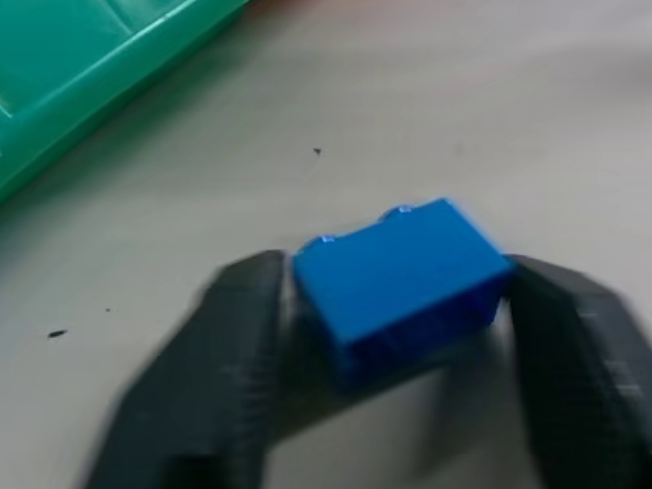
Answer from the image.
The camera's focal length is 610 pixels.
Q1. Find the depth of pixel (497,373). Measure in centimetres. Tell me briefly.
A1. Depth: 9.9 cm.

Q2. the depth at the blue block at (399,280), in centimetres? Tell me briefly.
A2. Roughly 10.1 cm from the viewpoint.

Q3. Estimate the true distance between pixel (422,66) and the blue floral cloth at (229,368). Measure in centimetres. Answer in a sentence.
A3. I can't find the blue floral cloth in this picture.

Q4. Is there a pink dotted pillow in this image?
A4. no

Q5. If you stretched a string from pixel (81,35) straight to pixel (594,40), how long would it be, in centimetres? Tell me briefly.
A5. Around 13.8 cm.

